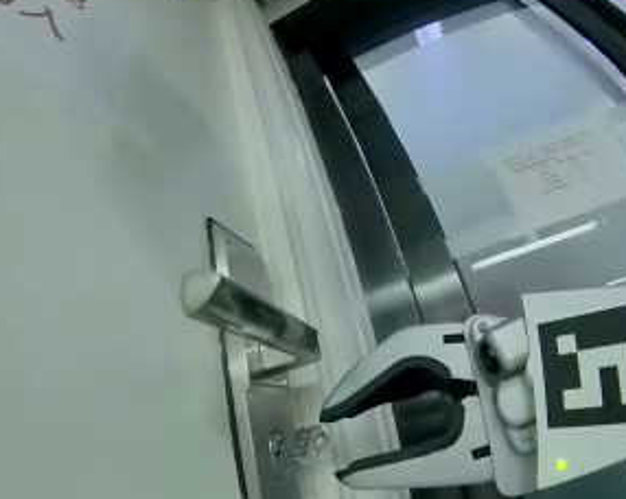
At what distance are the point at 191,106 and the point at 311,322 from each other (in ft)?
0.897

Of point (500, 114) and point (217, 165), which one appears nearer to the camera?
point (217, 165)

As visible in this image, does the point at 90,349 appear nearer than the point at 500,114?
Yes

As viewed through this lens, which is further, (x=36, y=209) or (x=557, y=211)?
(x=557, y=211)

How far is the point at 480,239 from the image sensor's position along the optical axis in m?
0.708

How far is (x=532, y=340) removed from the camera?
0.141 m

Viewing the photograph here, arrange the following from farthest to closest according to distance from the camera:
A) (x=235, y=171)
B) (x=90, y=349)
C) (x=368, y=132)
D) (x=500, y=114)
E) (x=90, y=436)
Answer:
(x=368, y=132) > (x=500, y=114) > (x=235, y=171) > (x=90, y=349) > (x=90, y=436)

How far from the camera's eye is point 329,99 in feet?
3.251

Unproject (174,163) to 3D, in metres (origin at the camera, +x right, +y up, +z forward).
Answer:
(-0.116, 0.080, 0.283)

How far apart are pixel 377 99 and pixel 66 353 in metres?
1.060

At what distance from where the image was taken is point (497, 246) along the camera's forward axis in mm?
687

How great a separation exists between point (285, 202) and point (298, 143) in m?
0.171

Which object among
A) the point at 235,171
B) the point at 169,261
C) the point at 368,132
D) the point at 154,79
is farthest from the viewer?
the point at 368,132

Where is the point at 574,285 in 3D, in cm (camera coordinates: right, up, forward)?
(51.7, -3.6, 58.9)

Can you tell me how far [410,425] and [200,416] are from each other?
0.437 meters

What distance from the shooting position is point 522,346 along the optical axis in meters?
0.147

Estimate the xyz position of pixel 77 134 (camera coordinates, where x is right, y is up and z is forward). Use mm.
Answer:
(-148, 86, 194)

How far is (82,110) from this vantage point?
0.208 metres

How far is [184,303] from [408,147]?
0.859 metres

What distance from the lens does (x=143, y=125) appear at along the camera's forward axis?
0.267 m

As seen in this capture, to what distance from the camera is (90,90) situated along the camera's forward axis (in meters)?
0.225

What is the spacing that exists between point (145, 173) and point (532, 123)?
2.877 ft

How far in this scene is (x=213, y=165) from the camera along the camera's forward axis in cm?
34.7
